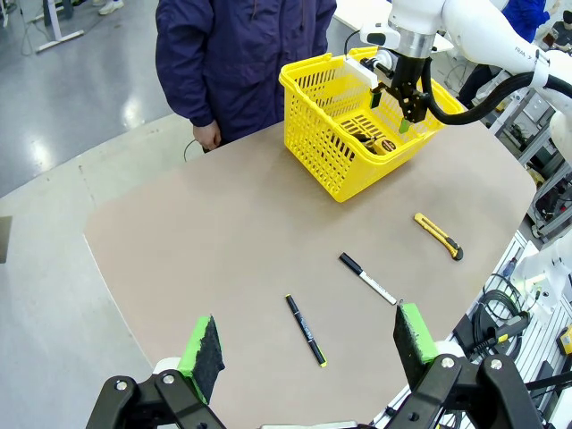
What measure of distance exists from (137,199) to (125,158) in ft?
4.317

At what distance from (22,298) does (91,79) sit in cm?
161.9

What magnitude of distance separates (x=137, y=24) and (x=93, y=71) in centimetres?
79.0

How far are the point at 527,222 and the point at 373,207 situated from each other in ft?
7.103

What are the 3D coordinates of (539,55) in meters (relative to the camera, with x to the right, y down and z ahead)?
(0.344, -0.243, 0.303)

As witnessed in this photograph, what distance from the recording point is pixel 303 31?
0.700m

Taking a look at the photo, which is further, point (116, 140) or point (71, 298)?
point (116, 140)

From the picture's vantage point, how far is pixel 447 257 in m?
0.656

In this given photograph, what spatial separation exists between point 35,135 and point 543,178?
3775 mm

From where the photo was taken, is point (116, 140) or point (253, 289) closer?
point (253, 289)

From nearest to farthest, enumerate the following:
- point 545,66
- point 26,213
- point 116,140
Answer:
point 545,66
point 26,213
point 116,140

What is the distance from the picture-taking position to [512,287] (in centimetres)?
82.8

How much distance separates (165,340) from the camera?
465 millimetres

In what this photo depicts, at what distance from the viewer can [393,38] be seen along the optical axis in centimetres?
41.1

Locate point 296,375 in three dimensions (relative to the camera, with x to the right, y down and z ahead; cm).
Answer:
(0.8, 23.3, 48.3)

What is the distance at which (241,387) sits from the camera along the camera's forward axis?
1.502ft

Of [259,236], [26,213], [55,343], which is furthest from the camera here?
[26,213]

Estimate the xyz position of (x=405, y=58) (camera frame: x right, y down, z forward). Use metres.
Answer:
(0.176, -0.266, 0.429)

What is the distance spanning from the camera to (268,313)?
0.523 metres

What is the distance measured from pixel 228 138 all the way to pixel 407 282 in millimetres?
610

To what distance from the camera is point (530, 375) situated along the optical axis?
0.709 m

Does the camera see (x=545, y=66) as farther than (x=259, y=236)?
No

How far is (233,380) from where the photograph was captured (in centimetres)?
46.1
